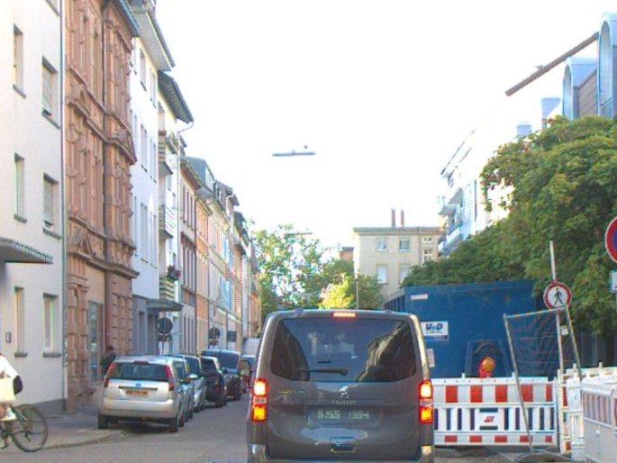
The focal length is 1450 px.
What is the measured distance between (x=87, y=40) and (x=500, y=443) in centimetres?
2502

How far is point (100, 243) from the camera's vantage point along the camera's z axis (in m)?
44.8

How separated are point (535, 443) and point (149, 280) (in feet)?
125

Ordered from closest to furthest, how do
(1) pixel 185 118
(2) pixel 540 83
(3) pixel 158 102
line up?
(3) pixel 158 102, (1) pixel 185 118, (2) pixel 540 83

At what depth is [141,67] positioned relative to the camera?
58107mm

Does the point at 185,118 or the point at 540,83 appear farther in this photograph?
the point at 540,83

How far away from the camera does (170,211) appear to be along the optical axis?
227 feet

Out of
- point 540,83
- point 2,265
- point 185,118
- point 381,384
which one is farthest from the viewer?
point 540,83

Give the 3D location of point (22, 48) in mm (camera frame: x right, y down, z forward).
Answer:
(-6500, -3961, 33771)

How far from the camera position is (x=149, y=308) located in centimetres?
5394

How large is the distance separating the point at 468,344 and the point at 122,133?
2670cm

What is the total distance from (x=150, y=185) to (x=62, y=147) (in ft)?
69.5

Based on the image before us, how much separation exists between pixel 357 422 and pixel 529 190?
964 centimetres

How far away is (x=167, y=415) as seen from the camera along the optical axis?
1159 inches

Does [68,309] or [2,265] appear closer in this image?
[2,265]

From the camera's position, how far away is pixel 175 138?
71552mm

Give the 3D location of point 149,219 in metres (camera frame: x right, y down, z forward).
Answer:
(-6.40, -0.46, 59.27)

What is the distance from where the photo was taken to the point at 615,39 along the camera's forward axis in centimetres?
4868

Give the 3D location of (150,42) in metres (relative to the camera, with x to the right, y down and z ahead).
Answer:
(-5.95, -6.77, 56.00)

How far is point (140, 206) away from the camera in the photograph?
183 ft

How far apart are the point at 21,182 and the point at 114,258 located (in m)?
12.8

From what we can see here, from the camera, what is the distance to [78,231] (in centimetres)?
4007

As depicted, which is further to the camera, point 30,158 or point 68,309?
point 68,309
